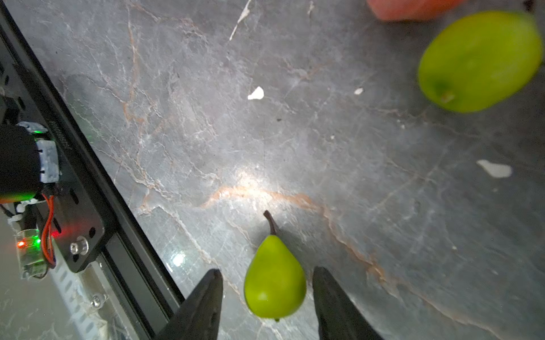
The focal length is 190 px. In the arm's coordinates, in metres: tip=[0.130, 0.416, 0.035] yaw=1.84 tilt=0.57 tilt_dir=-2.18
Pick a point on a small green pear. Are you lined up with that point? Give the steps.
Small green pear: pixel (275, 282)
Spot straight below the gripper: (264, 277)
Gap right in the image ~ 0.006 m
Gap up in the image ~ 0.000 m
Image right, in the arm's axes = (cos(yaw), sin(yaw)) = (cos(1.84), sin(1.84)) = (-0.266, 0.964)
Image up, in the arm's axes = (-sin(yaw), cos(yaw)) = (-0.964, -0.266)
Move = gap right * image right + gap up * image up = 0.006 * (-0.266, 0.964) + 0.000 * (-0.964, -0.266) = (-0.002, 0.006) m
New position = tip + move = (0.130, 0.416) + (-0.002, 0.006) = (0.128, 0.422) m
Length of the move = sqrt((-0.002)**2 + 0.006**2) = 0.006 m
Lined up (within 0.02 m)? 0.006 < 0.02, so yes
